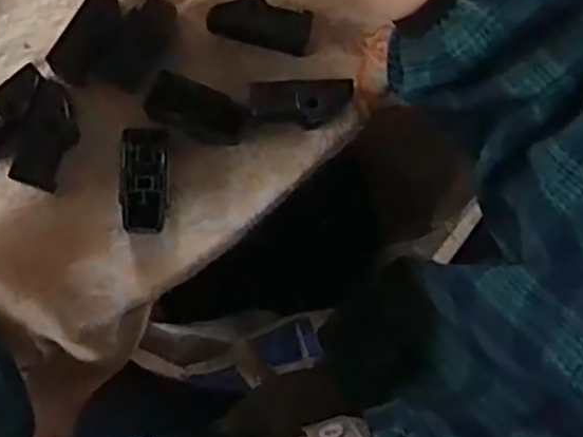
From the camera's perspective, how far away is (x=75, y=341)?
1.083 ft

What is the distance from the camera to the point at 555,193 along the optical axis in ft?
1.107

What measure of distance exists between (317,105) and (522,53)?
0.306ft

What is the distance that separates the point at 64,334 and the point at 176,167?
0.094 meters

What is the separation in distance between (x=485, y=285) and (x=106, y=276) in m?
0.180

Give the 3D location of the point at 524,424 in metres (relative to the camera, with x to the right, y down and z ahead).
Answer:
(0.104, 0.093, 0.331)

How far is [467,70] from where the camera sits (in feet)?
1.040

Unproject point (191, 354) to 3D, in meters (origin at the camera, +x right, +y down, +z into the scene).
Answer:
(-0.084, 0.113, 0.600)

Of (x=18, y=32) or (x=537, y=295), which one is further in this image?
(x=18, y=32)

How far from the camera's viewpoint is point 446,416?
0.359 m

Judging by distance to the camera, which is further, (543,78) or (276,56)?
(276,56)

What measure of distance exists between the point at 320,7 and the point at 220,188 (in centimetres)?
10.5

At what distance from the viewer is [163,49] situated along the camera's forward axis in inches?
13.79

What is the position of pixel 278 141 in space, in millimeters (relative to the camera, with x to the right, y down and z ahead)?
(-7, -38, 353)

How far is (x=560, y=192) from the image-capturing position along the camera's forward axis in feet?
1.099

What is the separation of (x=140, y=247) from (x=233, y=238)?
44 millimetres

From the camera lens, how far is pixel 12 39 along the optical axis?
13.65 inches

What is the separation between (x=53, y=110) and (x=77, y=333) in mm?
104

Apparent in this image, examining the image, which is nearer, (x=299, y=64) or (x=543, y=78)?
(x=543, y=78)

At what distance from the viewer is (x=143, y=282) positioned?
1.100 feet

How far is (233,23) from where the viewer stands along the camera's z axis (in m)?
0.344
